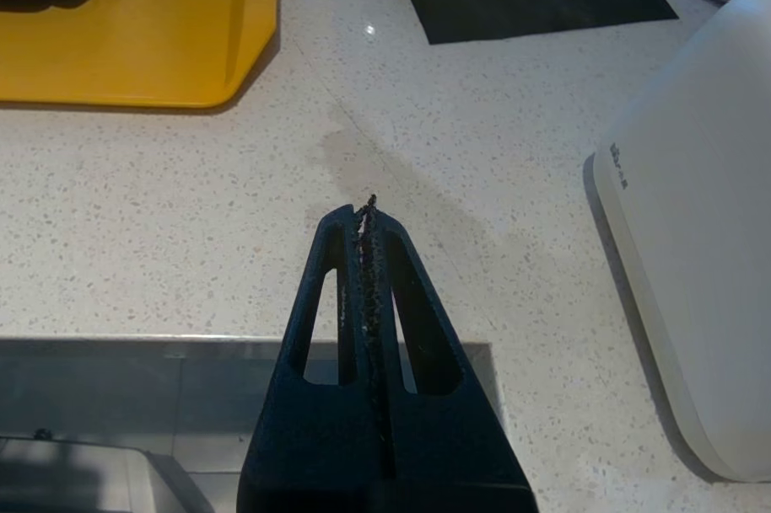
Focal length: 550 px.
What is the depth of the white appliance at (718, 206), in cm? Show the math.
Physical size ≈ 24.1 cm
Endpoints: (718, 13), (718, 472)
Size in the image = 472 - 13 = 459 px
Depth = focal length · physical size / size in the image = 550 · 24.1 / 459 = 28.9 cm
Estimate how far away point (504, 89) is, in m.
0.442
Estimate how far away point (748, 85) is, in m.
0.261
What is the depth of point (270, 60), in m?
0.436
